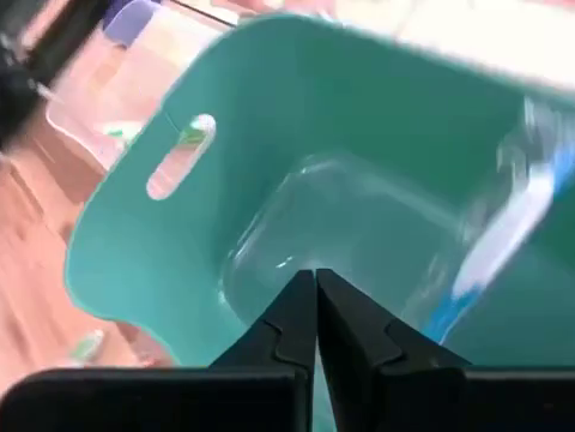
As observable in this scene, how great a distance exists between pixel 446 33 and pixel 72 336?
1.298 ft

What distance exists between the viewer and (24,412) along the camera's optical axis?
3.6 centimetres

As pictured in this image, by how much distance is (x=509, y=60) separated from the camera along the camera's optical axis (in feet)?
0.843

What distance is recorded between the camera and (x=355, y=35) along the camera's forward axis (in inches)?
6.75

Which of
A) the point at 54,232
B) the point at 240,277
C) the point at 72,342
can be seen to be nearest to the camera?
the point at 240,277

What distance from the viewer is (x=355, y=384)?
0.069 meters

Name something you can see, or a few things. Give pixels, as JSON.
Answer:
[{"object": "blue wrapped toothbrush", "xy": [497, 245]}]

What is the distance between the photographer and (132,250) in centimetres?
23.3

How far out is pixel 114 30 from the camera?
50.0cm

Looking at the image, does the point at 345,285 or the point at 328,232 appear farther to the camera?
the point at 328,232

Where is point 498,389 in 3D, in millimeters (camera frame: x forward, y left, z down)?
(36, -20, 16)

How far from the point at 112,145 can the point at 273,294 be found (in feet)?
0.870

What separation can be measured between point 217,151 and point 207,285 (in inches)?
3.82

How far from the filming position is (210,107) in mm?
232

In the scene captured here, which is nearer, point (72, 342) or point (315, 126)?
point (315, 126)

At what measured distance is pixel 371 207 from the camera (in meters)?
0.263

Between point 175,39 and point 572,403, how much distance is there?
477mm

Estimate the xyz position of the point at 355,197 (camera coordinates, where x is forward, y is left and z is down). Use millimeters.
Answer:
(271, -47, -13)
